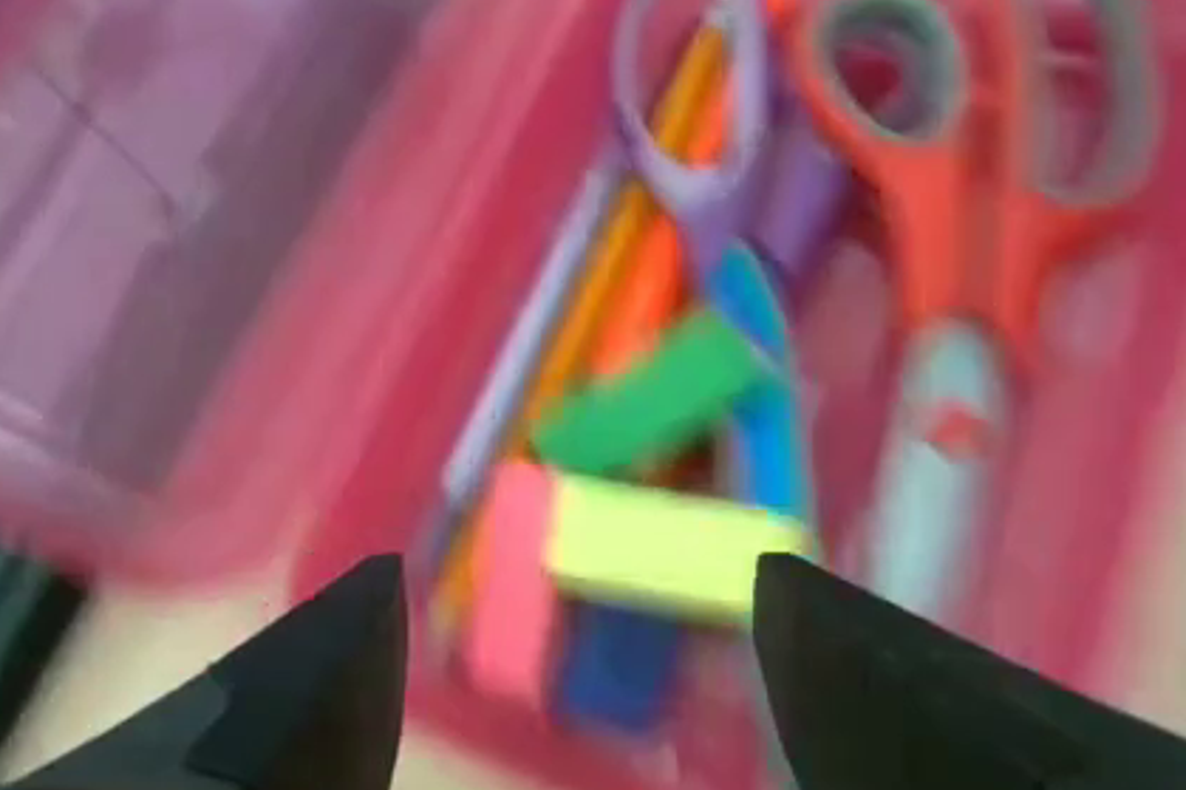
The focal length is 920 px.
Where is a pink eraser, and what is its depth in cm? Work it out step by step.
Location: (510, 632)
Opposite edges: (508, 699), (524, 461)
Apparent span = √((524 − 508)² + (699 − 461)²) = 239 px
Physical span ≈ 4.7 cm
Distance from the camera = focal length × physical span ÷ apparent span = 920 × 4.7 ÷ 239 = 18.1 cm
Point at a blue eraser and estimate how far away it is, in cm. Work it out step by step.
Location: (618, 672)
Opposite edges: (565, 659), (674, 679)
Apparent span = √((674 − 565)² + (679 − 659)²) = 111 px
Physical span ≈ 2.1 cm
Distance from the camera = focal length × physical span ÷ apparent span = 920 × 2.1 ÷ 111 = 17.4 cm
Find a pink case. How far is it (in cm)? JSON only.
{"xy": [32, 273], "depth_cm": 22.1}
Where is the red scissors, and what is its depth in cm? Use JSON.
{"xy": [983, 230], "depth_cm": 18.3}
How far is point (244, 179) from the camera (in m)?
0.268
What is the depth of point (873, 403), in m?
0.186
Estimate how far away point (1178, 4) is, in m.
0.180
